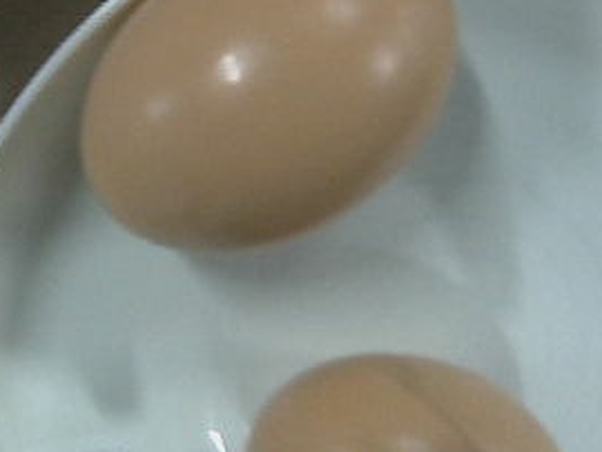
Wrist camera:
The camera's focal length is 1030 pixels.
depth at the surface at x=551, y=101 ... 7.1 inches
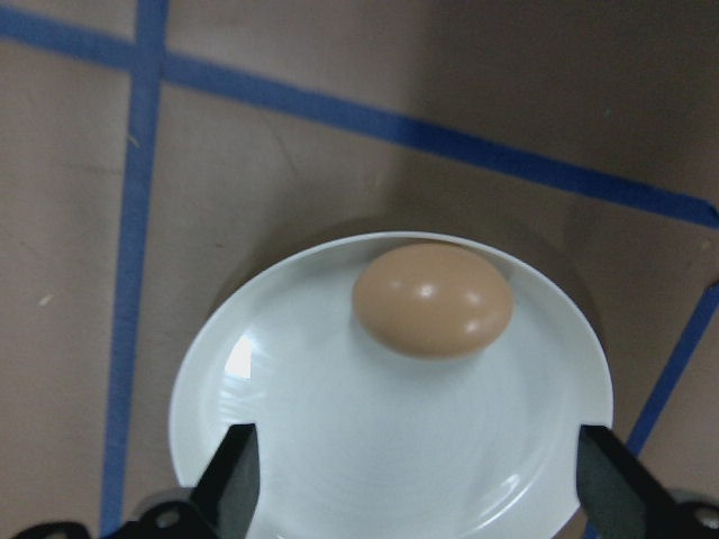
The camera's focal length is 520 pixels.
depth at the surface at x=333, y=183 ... 7.6 inches
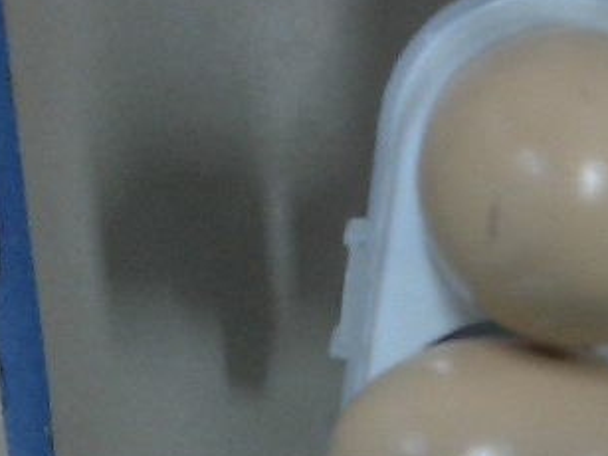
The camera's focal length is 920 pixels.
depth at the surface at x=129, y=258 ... 7.1 inches
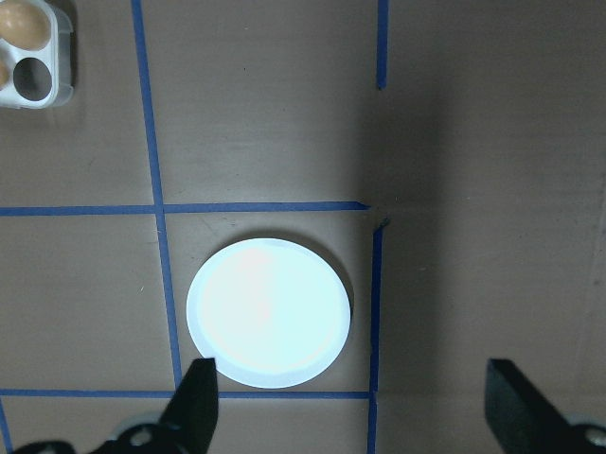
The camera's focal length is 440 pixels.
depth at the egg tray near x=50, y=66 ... 16.3 inches
